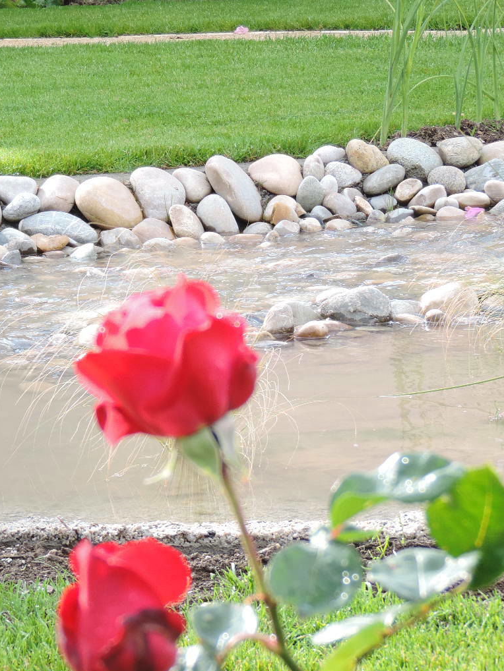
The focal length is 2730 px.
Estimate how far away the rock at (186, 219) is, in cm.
651.4
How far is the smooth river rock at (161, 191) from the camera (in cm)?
710.0
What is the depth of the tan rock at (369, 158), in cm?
738.4
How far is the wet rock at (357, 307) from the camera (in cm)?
663.0
